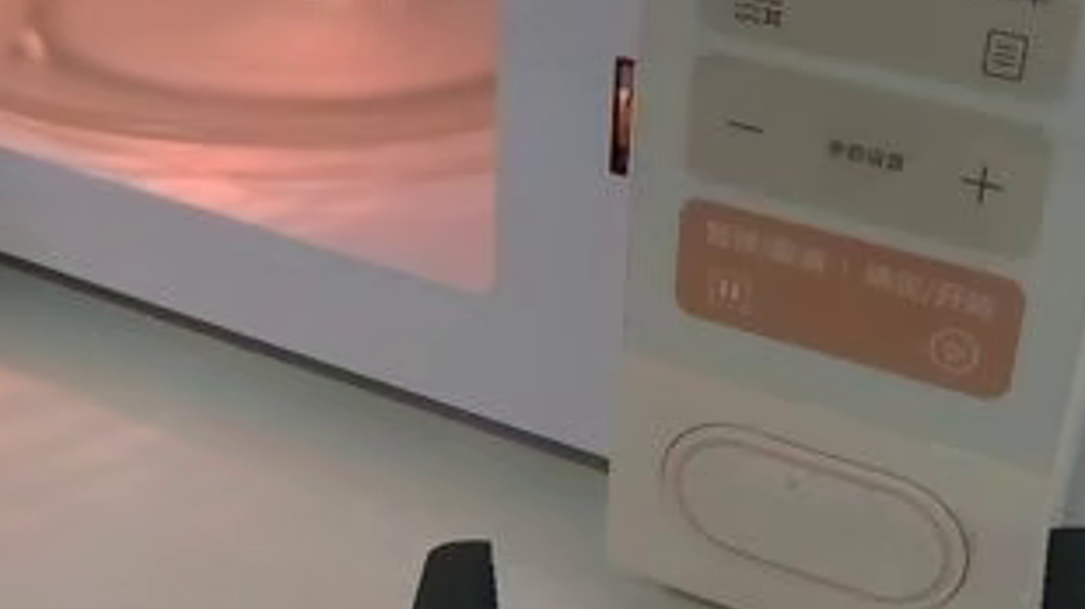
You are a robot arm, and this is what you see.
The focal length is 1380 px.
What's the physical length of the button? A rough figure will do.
6 cm
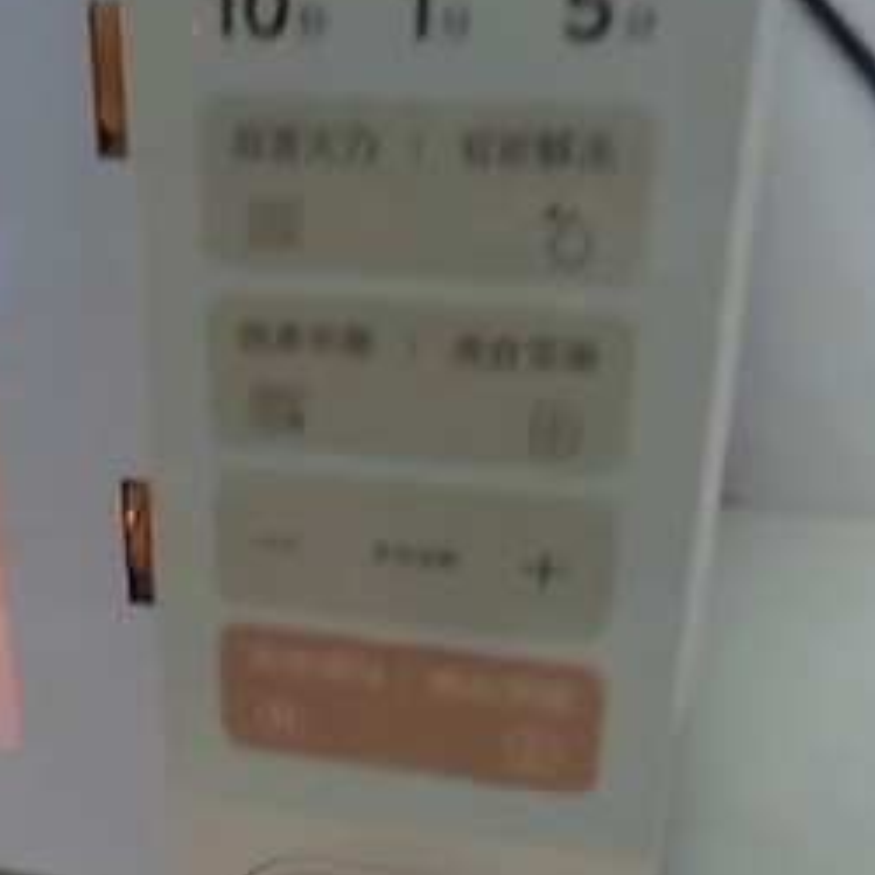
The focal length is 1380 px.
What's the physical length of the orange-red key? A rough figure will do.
6 cm
